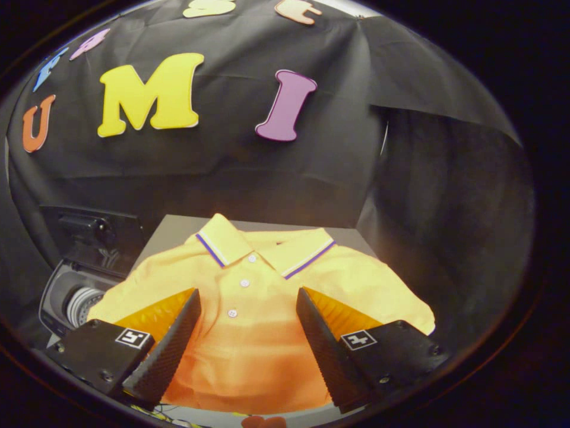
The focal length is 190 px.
Guess how far pixel [358, 247] is from the lens.
[A] 31 cm
[B] 17 cm
A
Guess how far pixel [325, 252] is from the lens.
[A] 24 cm
[B] 5 cm
[C] 2 cm
[D] 11 cm
A
Guess how far pixel [259, 179] is from the lens.
[A] 63 cm
[B] 31 cm
[C] 15 cm
[D] 130 cm
A
Guess how far pixel [190, 272] is from the lens.
[A] 26 cm
[B] 17 cm
B
